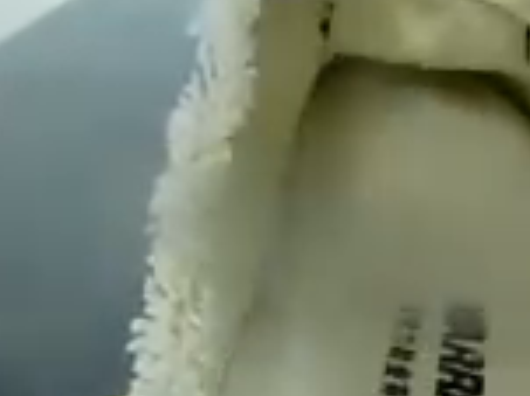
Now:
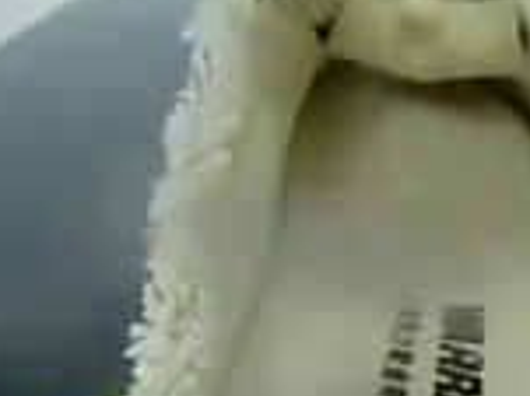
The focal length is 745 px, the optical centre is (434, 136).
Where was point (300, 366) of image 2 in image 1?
[301, 363]
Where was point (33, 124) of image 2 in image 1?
[31, 123]
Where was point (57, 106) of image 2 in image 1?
[56, 105]
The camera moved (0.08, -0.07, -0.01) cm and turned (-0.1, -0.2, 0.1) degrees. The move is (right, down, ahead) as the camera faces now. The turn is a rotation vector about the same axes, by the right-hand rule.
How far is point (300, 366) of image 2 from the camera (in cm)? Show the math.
In image 1: (301, 363)
Lens distortion: too large to triangulate
Depth ≈ 11.6 cm
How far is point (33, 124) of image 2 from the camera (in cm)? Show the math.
In image 1: (31, 123)
Lens distortion: too large to triangulate
Depth ≈ 29.4 cm
